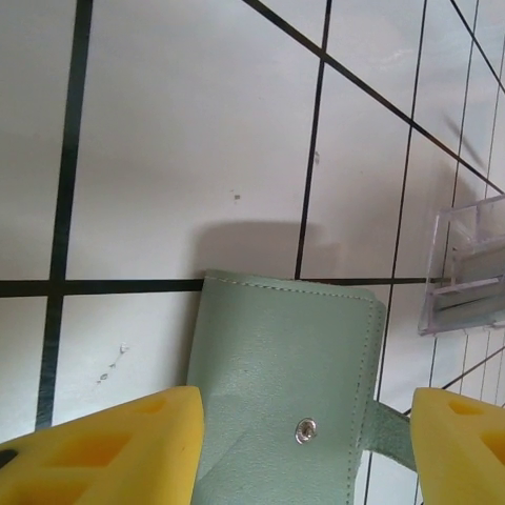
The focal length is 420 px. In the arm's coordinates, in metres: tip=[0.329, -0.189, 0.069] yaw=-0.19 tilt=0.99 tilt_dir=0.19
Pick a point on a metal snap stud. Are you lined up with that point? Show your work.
Metal snap stud: pixel (306, 430)
Where the gripper would land if lowered vertically: (151, 350)
Offset right in the picture ≈ 0.041 m
Offset up in the picture ≈ -0.036 m
Picture right, in the arm's axes = (cos(yaw), sin(yaw)) = (cos(-0.19), sin(-0.19)) = (0.982, -0.189)
Picture up, in the arm's axes = (-sin(yaw), cos(yaw)) = (0.189, 0.982)
Move = offset right * picture right + offset up * picture up = 0.041 * (0.982, -0.189) + (-0.036) * (0.189, 0.982) = (0.033, -0.043) m
Target = tip + move = (0.329, -0.189) + (0.033, -0.043) = (0.362, -0.232) m
Distance to move = sqrt(0.033^2 + (-0.043)^2) = 0.054 m
Lined up (within 0.02 m)? 0.054 >= 0.02, so no
